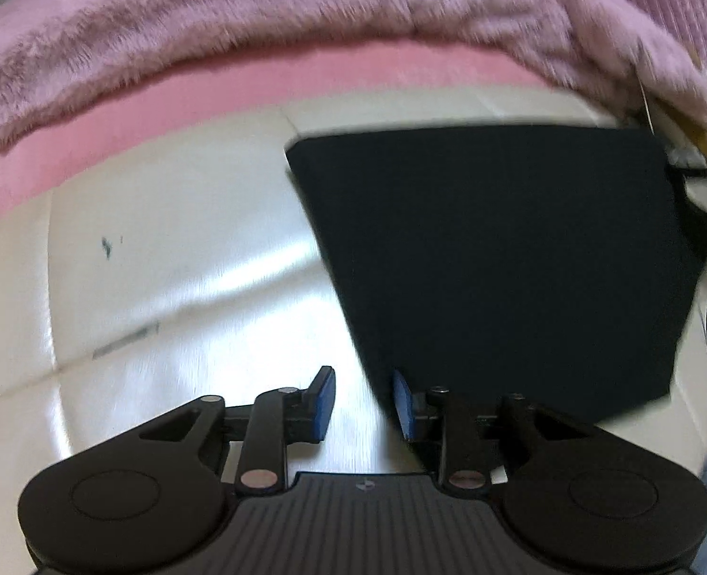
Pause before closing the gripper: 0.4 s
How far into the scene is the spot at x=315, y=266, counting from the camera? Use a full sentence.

As far as I can tell, the spot at x=315, y=266 is 19.4 cm from the camera.

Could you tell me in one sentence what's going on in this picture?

A black two-fingered gripper is held above a piece of dark cloth lying on a shiny, pale surface, with fluffy pink fabric along the top.

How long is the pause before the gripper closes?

0.4 seconds

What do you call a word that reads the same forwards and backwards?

It is called a palindrome.

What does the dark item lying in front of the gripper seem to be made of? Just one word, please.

Fabric

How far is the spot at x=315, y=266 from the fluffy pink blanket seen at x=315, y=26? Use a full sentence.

The fluffy pink blanket seen at x=315, y=26 lies at a distance from the spot at x=315, y=266 of about 24.5 cm.

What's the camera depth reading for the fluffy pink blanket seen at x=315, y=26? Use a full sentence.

Relative to the camera, the fluffy pink blanket seen at x=315, y=26 sits at a depth of 26.6 cm.

